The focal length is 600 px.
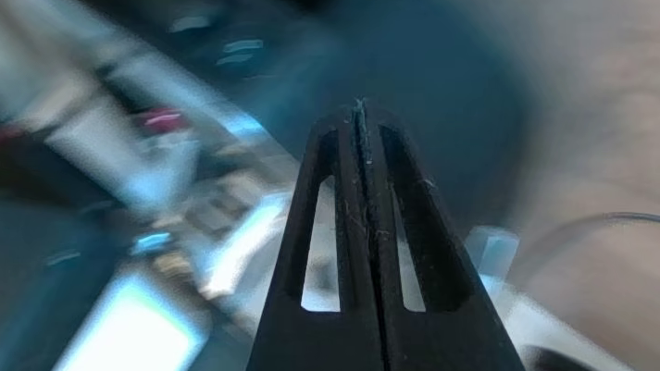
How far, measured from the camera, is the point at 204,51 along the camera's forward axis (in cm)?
35.8

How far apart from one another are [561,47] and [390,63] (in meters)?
0.14

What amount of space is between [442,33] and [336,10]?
0.315 feet

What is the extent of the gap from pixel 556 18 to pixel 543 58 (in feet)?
0.17

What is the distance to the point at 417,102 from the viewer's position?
0.48 metres

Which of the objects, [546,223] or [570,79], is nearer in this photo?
[570,79]

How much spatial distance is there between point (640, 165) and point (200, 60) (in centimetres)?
39.8

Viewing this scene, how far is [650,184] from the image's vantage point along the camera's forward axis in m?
0.54

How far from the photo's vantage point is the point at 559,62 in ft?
1.62

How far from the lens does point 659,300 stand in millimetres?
674

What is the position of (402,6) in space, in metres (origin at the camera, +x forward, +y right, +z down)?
(0.486, 0.060, -0.149)

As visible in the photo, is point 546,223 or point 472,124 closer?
point 472,124

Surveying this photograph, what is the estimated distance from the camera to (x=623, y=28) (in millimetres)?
422

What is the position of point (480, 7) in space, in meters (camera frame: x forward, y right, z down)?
(0.500, 0.128, -0.151)

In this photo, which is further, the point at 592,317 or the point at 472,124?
the point at 592,317

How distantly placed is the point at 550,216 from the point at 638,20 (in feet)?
1.06

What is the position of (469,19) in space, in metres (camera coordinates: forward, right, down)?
(0.519, 0.123, -0.146)

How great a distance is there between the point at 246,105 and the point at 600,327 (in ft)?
2.15

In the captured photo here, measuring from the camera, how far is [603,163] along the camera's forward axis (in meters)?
0.56

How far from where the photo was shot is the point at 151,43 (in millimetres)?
361

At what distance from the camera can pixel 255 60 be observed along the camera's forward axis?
1.157ft
